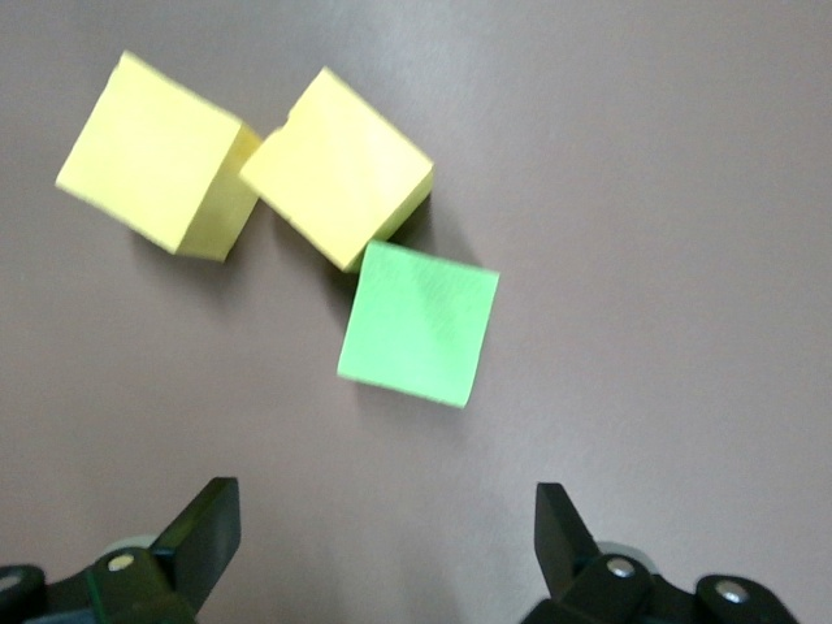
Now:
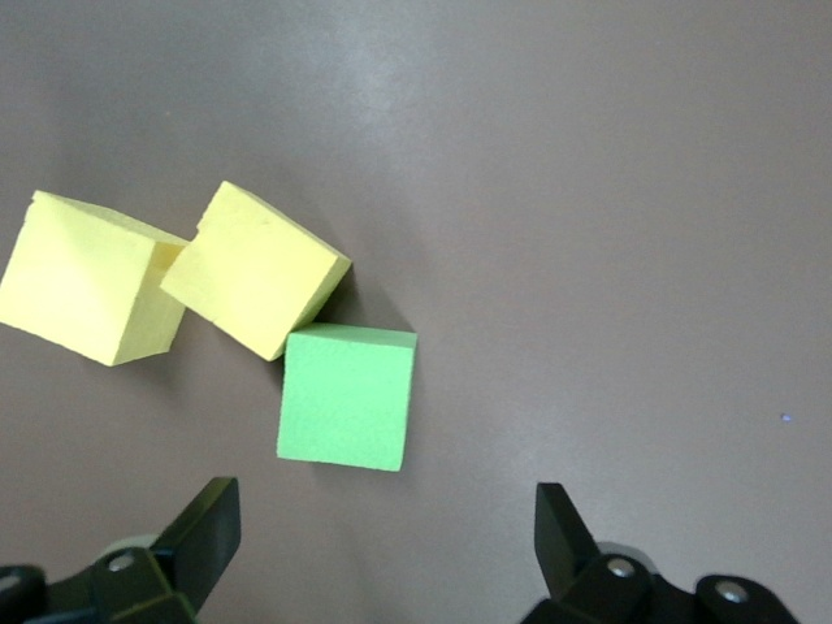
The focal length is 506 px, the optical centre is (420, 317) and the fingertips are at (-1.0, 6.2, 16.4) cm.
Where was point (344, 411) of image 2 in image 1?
[416, 333]
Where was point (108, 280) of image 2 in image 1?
[186, 157]
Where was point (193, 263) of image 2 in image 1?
[276, 153]
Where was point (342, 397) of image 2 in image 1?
[417, 317]
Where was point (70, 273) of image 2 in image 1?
[148, 145]
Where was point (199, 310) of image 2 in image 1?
[277, 202]
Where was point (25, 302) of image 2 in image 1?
[96, 169]
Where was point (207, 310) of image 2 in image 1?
[285, 203]
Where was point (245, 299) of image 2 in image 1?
[327, 197]
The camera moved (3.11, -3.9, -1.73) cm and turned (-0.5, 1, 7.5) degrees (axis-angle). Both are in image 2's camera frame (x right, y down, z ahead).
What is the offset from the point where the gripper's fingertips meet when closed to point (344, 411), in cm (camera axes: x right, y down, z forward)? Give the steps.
Same point in image 1: (416, 333)
Lens distortion: small
With the camera's turn undone = (416, 333) rotated by (0.5, -1, -7.5) degrees = (409, 330)
Parallax in y = 330 - 411 = -81 px
Pixels from centre = 330 - 317 = 13 px
Depth = (focal length * move down - pixels from centre * move ahead) / parallax = (506 * (-3.9) - 13 * (-1.73)) / (-81) = (-1973.4 - (-22.49)) / (-81) = -1950.91 / (-81) = 24.1 cm
Right of the camera = (x - centre x) * depth / focal length = (344 - 420) * 24.1 / 506 = -3.6 cm
Down from the camera = (y - centre y) * depth / focal length = (411 - 317) * 24.1 / 506 = 4.5 cm
From the fingertips = (right, down, depth) - fingertips = (-3.6, 4.5, 24.1) - (-1.0, 6.2, 16.4) = (-2.6, -1.7, 7.7) cm
Between the fingers? no
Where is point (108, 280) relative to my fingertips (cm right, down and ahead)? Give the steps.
Same point in image 1: (186, 157)
Lens distortion: small
With the camera's turn undone = (186, 157) rotated by (0.5, -1, -7.5) degrees = (155, 184)
Parallax in y = 184 - 280 = -96 px
Pixels from centre = 184 - 317 = -133 px
Depth = (focal length * move down - pixels from centre * move ahead) / parallax = (506 * (-3.9) - (-133) * (-1.73)) / (-96) = (-1973.4 - 230.09) / (-96) = -2203.49 / (-96) = 23.0 cm
Right of the camera: about -14.4 cm
Down from the camera: about -1.7 cm
From the fingertips = (right, down, depth) - fingertips = (-14.4, -1.7, 23.0) - (-1.0, 6.2, 16.4) = (-13.4, -7.9, 6.6) cm
Between the fingers? no
